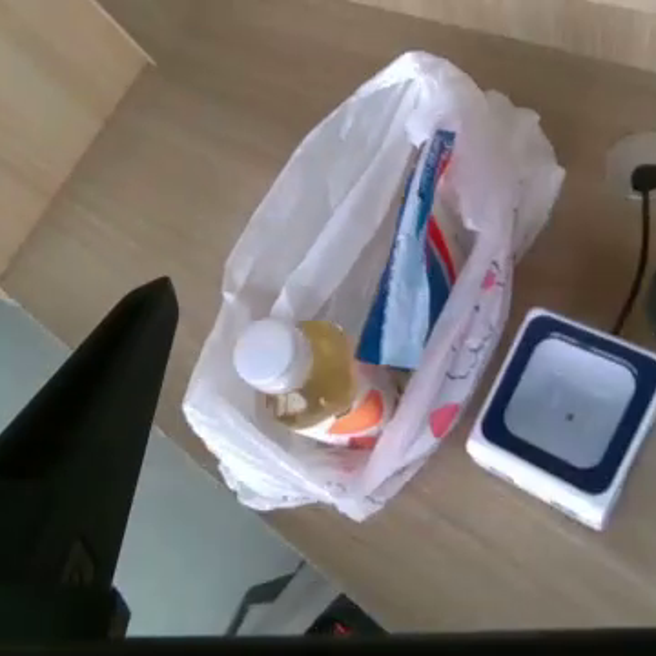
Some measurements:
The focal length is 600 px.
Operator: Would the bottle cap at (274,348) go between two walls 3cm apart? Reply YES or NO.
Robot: NO
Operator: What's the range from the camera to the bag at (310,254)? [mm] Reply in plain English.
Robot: The bag at (310,254) appears at a camera distance of 493mm.
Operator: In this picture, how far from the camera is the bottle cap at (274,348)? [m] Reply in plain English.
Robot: The bottle cap at (274,348) lies at roughly 0.327m from the camera.
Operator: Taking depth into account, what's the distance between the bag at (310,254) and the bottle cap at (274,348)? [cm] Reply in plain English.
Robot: Between the bag at (310,254) and the bottle cap at (274,348), the distance is 18.2cm.
